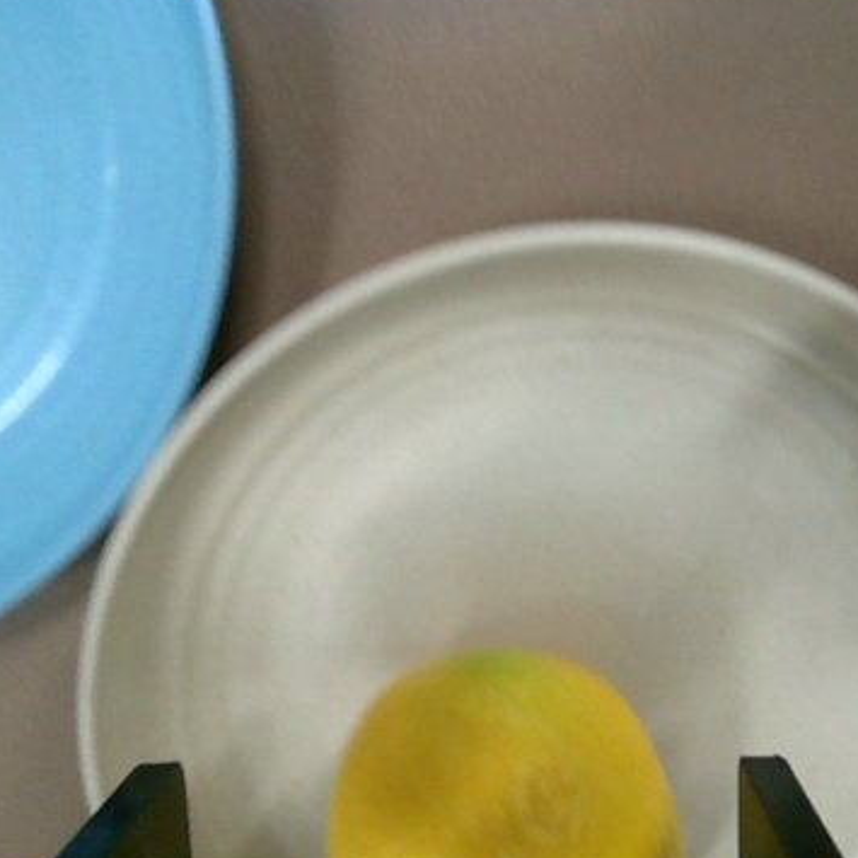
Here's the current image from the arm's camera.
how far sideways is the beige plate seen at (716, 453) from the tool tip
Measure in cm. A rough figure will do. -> 5 to the right
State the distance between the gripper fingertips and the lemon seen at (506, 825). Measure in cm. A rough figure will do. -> 2
